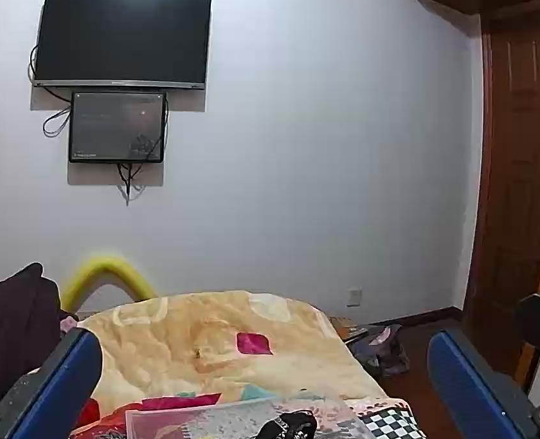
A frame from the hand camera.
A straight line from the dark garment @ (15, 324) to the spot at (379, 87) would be 194.9 cm long.
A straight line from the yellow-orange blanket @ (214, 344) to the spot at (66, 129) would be 113.0 cm long.
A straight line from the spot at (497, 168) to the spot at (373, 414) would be 211.7 cm long.
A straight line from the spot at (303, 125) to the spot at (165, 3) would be 86.0 cm long.
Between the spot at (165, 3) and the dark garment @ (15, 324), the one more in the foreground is the dark garment @ (15, 324).
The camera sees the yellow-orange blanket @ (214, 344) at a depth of 91.7 cm.
